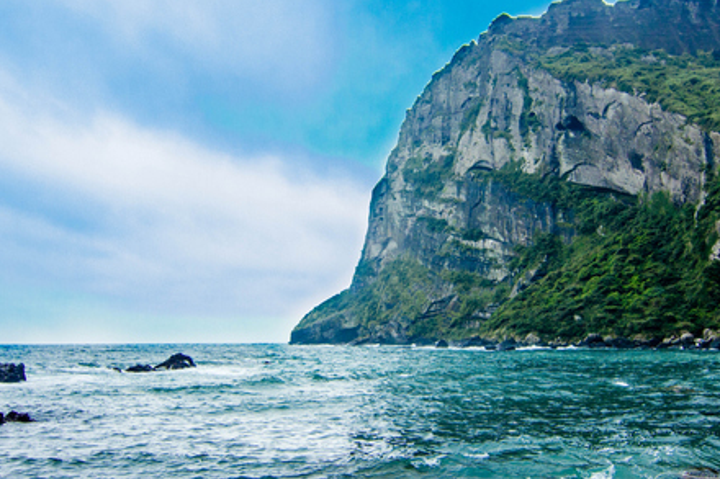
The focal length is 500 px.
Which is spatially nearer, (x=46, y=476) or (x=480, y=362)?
(x=46, y=476)

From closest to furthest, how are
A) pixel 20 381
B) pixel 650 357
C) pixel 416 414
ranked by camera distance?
pixel 416 414, pixel 20 381, pixel 650 357

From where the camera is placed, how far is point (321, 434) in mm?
19204

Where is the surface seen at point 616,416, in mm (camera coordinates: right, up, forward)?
(10830, -7515, 19868)

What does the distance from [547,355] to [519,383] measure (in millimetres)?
46224

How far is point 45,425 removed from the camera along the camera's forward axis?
76.1 feet

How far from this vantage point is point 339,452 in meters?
15.8

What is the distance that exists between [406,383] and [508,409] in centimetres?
1807

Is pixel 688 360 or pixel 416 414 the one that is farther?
pixel 688 360

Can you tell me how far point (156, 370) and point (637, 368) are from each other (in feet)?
188

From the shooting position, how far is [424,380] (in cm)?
4271

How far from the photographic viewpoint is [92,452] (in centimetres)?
1700

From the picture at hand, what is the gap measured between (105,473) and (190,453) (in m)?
2.83

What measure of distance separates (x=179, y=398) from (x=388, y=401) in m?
15.0

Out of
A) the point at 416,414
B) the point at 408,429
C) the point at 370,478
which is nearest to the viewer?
the point at 370,478

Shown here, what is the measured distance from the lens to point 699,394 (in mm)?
25123

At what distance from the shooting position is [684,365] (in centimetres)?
4650

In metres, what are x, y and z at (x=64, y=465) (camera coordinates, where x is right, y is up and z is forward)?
(-9.19, -7.12, 15.24)

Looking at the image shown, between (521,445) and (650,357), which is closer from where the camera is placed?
(521,445)

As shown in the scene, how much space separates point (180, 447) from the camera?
1746 centimetres

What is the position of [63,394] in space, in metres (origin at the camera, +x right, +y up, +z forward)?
(-22.43, -11.99, 37.53)

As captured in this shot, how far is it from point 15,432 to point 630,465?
24.0 metres

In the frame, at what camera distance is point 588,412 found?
21.0 meters
